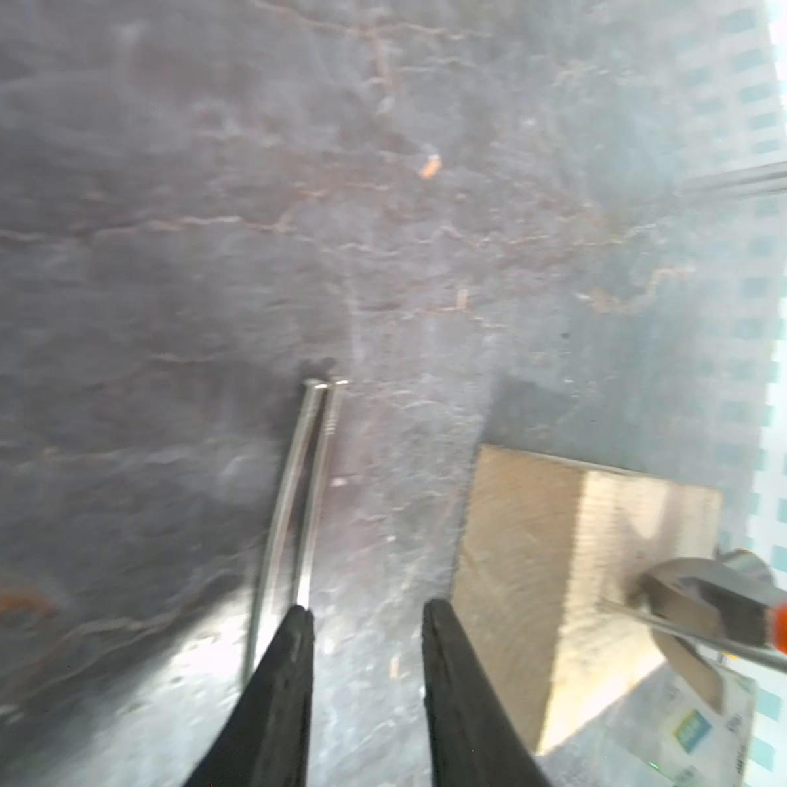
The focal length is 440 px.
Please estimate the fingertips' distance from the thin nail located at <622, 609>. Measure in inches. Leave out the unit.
4.3
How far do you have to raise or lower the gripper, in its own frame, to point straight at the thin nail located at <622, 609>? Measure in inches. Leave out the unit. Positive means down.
1.9
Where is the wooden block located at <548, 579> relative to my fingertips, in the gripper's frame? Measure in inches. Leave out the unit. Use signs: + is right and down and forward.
[2.2, 0.9, 1.2]
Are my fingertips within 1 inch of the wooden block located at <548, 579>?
No
